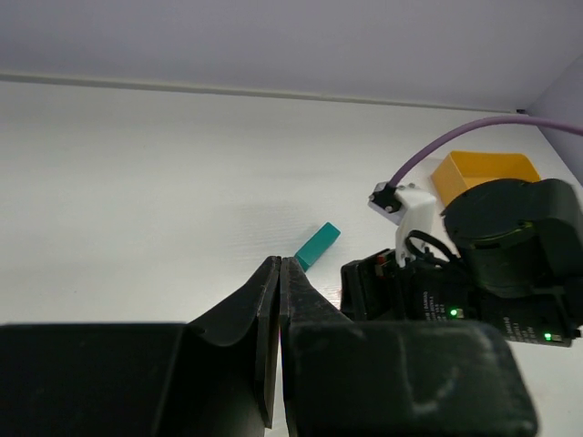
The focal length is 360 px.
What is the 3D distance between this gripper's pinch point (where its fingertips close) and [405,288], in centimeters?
17.1

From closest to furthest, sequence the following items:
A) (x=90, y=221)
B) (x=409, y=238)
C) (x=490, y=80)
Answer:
1. (x=409, y=238)
2. (x=90, y=221)
3. (x=490, y=80)

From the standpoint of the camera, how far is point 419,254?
0.296m

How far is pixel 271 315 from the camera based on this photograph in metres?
0.087

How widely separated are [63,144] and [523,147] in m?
0.876

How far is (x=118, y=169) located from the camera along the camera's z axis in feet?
1.596

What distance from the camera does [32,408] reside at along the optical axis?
30 mm

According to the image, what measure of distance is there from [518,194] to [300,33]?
1.696 feet

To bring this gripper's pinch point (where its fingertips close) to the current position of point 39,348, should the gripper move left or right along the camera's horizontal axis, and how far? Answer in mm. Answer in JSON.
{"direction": "left", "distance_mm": 18}

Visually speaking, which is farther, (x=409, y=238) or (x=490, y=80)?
(x=490, y=80)

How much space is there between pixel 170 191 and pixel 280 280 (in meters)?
0.416

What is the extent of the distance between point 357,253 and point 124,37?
49.3cm

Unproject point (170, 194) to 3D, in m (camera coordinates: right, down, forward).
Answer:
(-0.168, -0.040, 0.486)

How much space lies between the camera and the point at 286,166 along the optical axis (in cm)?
56.9

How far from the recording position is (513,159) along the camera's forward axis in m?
0.653

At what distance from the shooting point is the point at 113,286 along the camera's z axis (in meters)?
0.402

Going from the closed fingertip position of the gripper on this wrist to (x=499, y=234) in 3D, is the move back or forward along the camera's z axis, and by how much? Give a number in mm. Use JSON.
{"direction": "forward", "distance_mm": 49}

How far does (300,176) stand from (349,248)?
141mm

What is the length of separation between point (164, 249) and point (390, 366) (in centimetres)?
44.4

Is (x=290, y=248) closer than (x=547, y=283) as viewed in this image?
No

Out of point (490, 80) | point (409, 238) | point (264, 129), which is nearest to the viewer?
point (409, 238)

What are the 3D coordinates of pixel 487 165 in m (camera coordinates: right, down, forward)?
(0.359, -0.108, 0.655)

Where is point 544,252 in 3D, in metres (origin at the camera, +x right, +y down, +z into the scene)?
(0.143, 0.017, 0.202)

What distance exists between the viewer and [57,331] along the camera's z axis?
0.034m

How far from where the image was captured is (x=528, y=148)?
77.8 centimetres

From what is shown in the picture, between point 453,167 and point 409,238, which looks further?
point 453,167

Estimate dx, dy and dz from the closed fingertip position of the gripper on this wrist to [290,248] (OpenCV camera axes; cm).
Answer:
(0.1, 1.8, 33.8)
